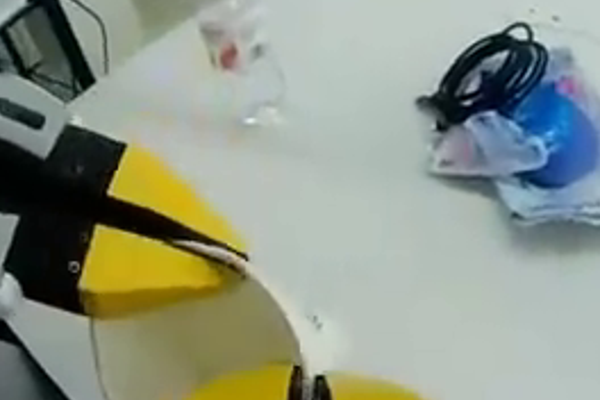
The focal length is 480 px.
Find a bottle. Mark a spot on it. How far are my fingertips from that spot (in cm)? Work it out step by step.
Where the fingertips would meet: at (349, 357), depth ≈ 12.8 cm
Bottle: at (232, 21), depth ≈ 38.6 cm
Ahead = object depth − fingertip depth = 38.6 − 12.8 = 25.8 cm
Right of the fingertips ≈ -7.5 cm
Down from the fingertips ≈ -17.2 cm
Distance = √(ahead² + right² + down²) = √(25.8² + (-7.5)² + (-17.2)²) = 31.9 cm
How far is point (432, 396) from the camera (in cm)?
23.2
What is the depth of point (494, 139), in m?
0.320
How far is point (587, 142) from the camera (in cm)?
32.4
